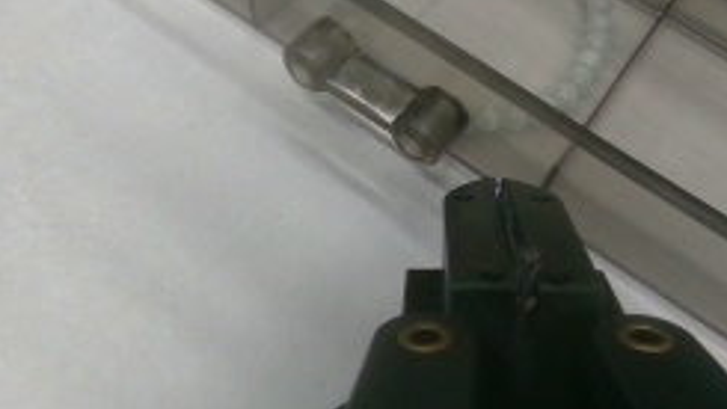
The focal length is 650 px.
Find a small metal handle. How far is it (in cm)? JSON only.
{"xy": [416, 117], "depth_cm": 11.6}
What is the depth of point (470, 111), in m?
0.12
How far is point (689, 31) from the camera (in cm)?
15.7
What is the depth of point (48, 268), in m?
0.11
